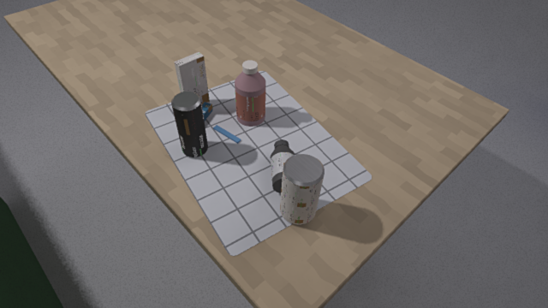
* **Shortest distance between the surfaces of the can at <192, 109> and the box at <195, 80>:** 3 in
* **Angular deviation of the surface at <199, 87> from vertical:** 0°
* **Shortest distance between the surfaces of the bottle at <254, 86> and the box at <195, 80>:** 3 in
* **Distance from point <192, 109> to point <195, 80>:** 6 in
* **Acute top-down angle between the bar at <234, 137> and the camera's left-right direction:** 37°
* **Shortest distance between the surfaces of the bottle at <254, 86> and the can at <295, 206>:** 8 in
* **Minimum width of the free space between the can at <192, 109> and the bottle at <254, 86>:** 4 in
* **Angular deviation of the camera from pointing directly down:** 41°
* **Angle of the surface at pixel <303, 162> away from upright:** 90°
